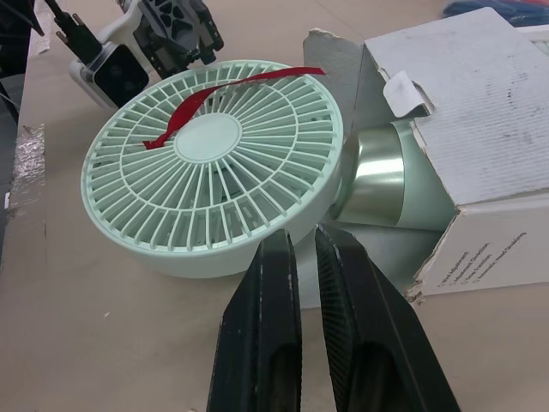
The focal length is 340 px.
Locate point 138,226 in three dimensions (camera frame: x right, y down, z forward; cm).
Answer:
(-6.5, 0.9, 16.1)

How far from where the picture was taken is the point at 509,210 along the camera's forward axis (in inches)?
5.25

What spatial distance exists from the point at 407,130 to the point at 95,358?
8.28 inches

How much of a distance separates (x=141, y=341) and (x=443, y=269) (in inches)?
6.58

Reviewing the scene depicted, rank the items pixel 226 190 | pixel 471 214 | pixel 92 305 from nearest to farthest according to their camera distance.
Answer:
pixel 471 214 → pixel 226 190 → pixel 92 305

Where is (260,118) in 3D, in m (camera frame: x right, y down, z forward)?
(-0.008, -0.050, 0.187)

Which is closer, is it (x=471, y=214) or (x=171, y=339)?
(x=471, y=214)

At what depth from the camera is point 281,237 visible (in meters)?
0.089

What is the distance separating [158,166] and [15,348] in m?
0.133

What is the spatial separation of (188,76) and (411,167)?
0.491 ft

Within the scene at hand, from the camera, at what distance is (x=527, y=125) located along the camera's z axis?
0.160 m

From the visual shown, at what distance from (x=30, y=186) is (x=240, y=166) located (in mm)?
209

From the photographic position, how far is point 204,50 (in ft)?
0.766

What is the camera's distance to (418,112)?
0.571 feet

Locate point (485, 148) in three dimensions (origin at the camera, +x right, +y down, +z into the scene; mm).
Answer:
(97, -27, 152)

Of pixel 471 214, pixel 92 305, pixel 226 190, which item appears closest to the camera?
pixel 471 214

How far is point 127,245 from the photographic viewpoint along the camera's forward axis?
152mm

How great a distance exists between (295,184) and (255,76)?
0.082 m

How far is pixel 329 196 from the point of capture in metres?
0.169

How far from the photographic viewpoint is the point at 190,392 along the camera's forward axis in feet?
0.564

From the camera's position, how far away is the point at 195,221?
15.5 centimetres

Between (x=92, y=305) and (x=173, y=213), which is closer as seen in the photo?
(x=173, y=213)
